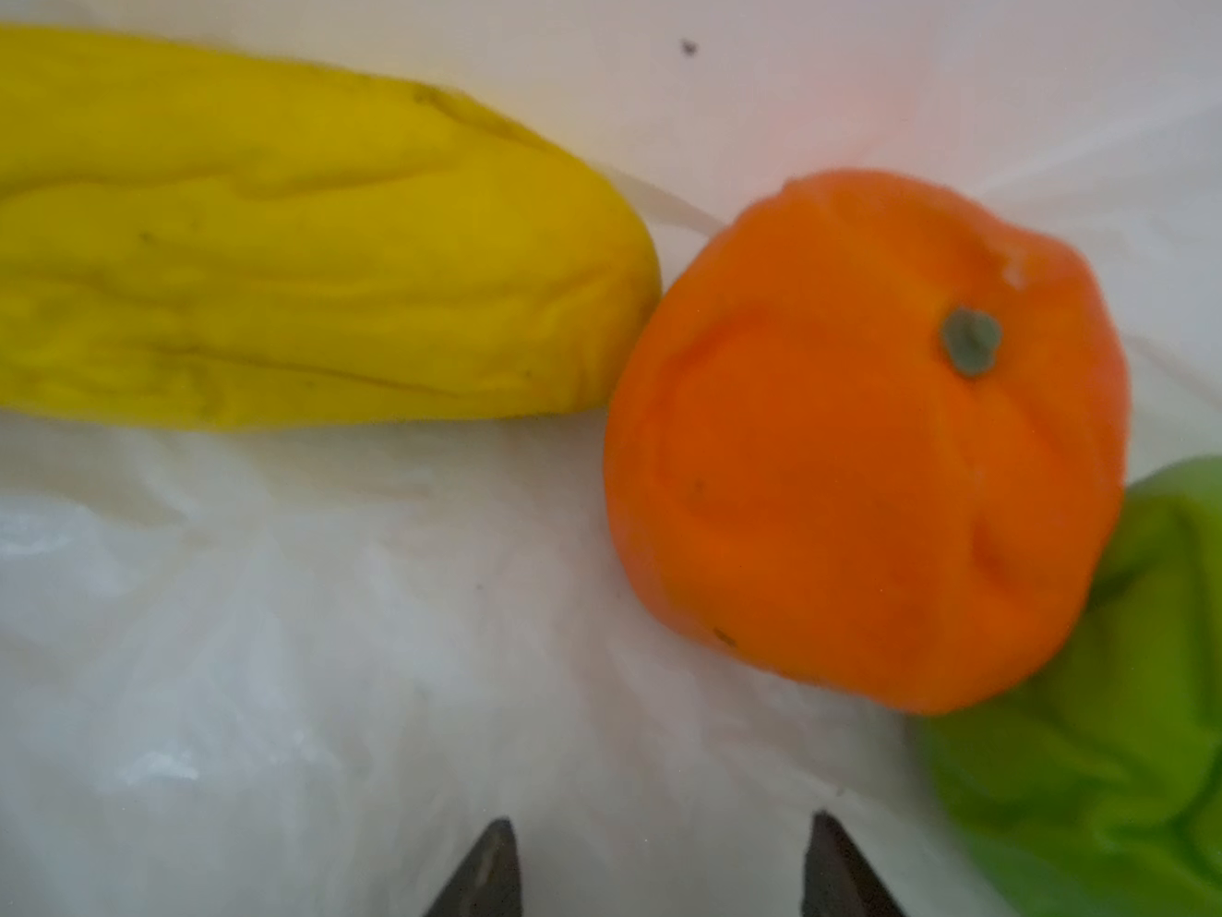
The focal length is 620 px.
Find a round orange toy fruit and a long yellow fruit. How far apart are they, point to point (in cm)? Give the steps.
Round orange toy fruit: at (867, 427), depth ~ 7.6 cm
Long yellow fruit: at (128, 230), depth ~ 7.3 cm
Offset across the image ~ 9.1 cm
Depth offset = 7.6 - 7.3 = 0.3 cm
Straight-line distance = sqrt(offset across the image**2 + depth offset**2) = sqrt(9.1**2 + 0.3**2) = 9.1 cm
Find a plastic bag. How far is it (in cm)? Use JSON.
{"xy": [184, 681], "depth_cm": 9.4}
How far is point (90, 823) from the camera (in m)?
0.09
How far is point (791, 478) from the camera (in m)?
0.08
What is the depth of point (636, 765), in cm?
10.8
